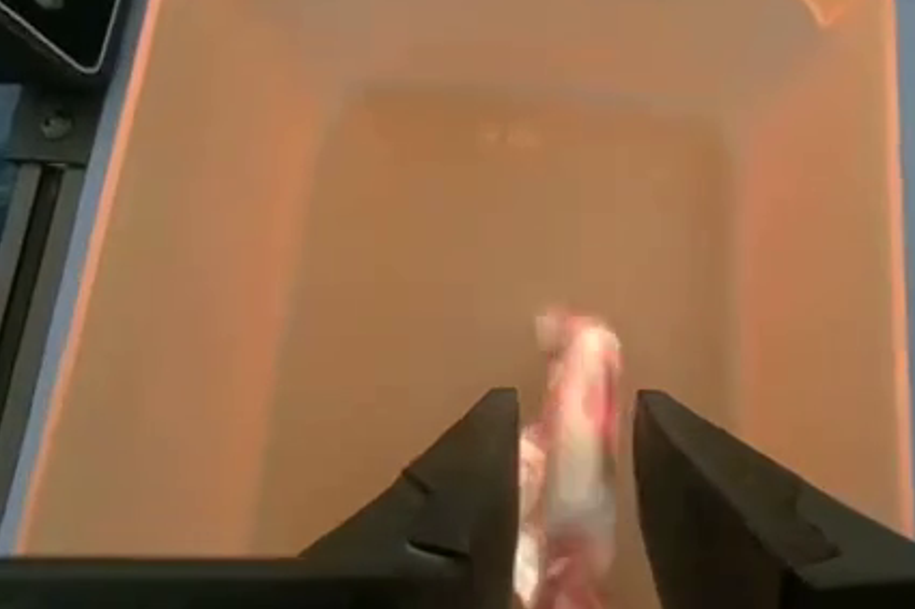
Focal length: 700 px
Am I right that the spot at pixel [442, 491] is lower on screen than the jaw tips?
yes
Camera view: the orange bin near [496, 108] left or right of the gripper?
left
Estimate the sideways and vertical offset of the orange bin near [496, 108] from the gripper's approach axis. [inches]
0.7 in left, then 1.4 in up
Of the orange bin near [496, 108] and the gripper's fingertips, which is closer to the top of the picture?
the orange bin near [496, 108]
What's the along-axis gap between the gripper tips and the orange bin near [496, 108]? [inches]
3.7 in
